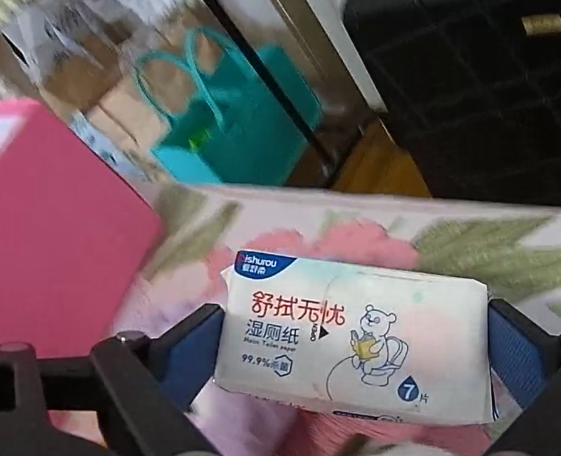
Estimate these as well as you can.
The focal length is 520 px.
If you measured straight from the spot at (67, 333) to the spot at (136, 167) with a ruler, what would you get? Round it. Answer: 40 inches.
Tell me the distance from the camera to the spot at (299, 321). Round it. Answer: 5 inches.
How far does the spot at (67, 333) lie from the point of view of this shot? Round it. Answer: 10 inches.
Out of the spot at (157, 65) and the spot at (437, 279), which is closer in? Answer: The spot at (437, 279).
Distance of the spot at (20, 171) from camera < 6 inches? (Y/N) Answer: N.
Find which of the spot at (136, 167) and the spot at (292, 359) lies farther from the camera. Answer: The spot at (136, 167).
